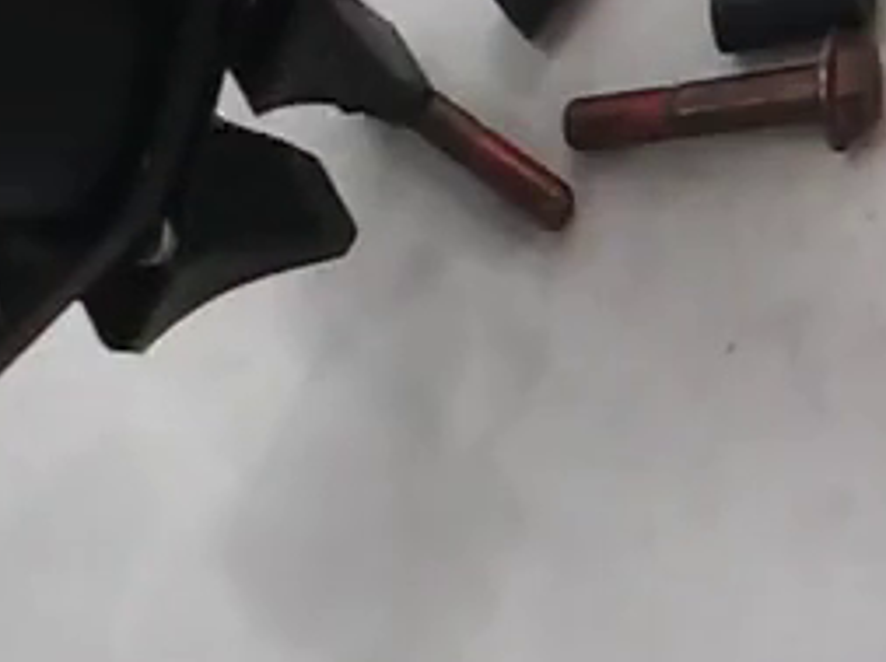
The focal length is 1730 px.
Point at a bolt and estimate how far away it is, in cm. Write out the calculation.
Pixel: (835, 89)
Edges: (621, 91), (884, 91)
Apparent size = 884 - 621 = 263 px
Real size ≈ 5.3 cm
Distance = focal length * real size / apparent size = 1730 * 5.3 / 263 = 34.9 cm
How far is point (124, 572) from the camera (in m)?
0.398
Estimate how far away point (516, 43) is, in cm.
36.9
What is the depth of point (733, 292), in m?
0.332
